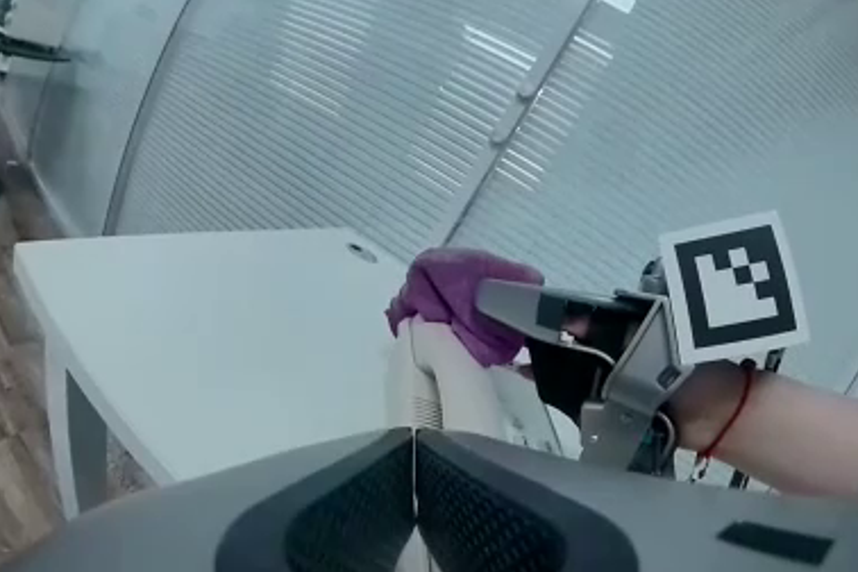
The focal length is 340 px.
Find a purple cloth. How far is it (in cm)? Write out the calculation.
Location: (443, 282)
Edge pixels: (454, 330), (480, 251)
Size in the image = sqrt((480 - 454)^2 + (330 - 251)^2) = 83 px
Physical size ≈ 6.4 cm
Depth = focal length * physical size / size in the image = 340 * 6.4 / 83 = 26.2 cm
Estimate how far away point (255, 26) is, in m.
0.79
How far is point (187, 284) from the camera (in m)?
0.28
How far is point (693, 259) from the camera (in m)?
0.14
